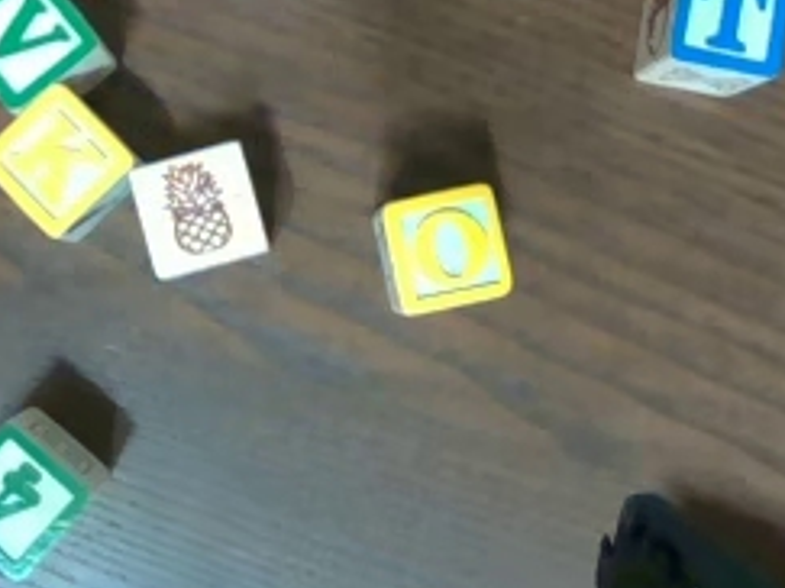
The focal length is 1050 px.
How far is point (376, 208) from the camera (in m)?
0.305
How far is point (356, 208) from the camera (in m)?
0.305
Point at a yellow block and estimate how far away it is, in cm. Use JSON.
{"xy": [56, 163], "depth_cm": 27.4}
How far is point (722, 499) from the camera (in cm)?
29.8
